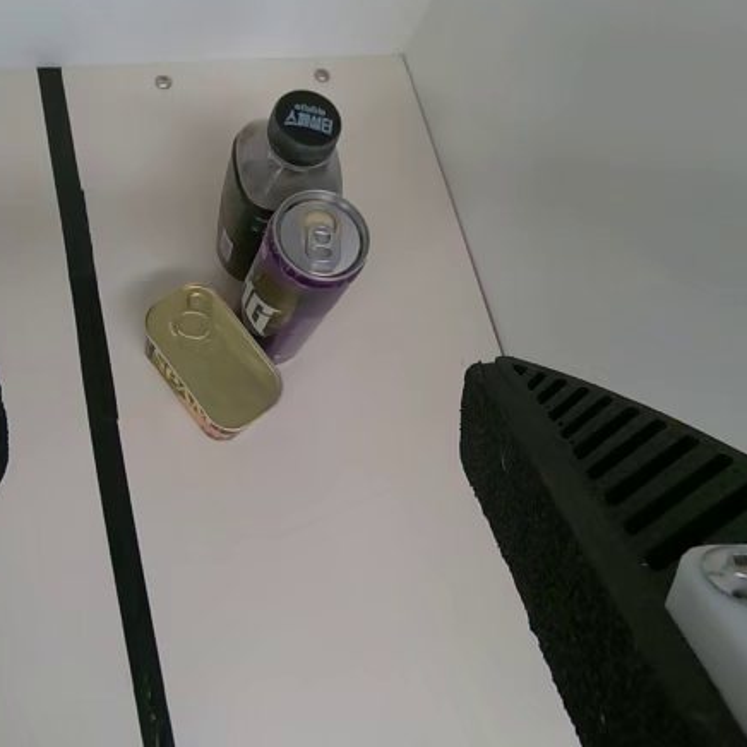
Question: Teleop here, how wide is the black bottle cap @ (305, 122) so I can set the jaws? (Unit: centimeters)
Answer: around 3.7cm

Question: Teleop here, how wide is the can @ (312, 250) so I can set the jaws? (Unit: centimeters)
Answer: around 5.3cm

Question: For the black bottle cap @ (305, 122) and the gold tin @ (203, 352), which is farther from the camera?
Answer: the gold tin

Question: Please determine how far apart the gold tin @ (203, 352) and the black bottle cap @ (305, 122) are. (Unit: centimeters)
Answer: around 15.8cm

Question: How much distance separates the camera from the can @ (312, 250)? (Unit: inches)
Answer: around 14.2in

